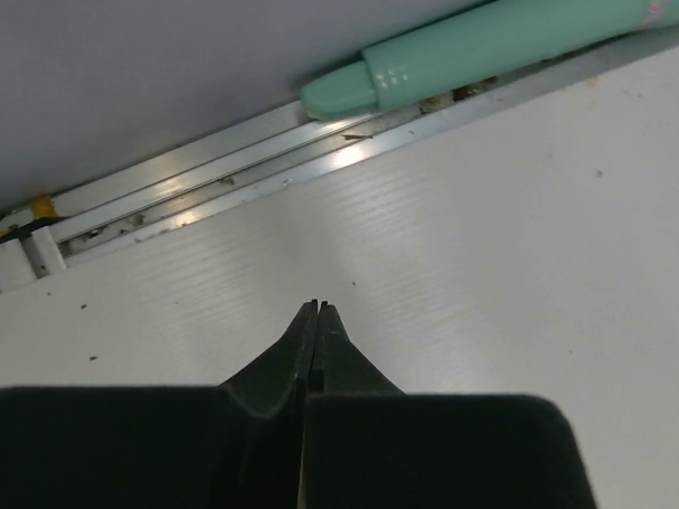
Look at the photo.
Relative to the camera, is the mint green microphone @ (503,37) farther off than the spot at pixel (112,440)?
Yes.
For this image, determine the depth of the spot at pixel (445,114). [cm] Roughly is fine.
It's roughly 24 cm from the lens.
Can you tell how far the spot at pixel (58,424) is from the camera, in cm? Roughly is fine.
3 cm from the camera.
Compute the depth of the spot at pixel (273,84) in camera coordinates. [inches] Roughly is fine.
About 8 in from the camera.
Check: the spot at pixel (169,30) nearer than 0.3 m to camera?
Yes.
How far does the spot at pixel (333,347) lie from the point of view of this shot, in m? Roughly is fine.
It's roughly 0.10 m from the lens.
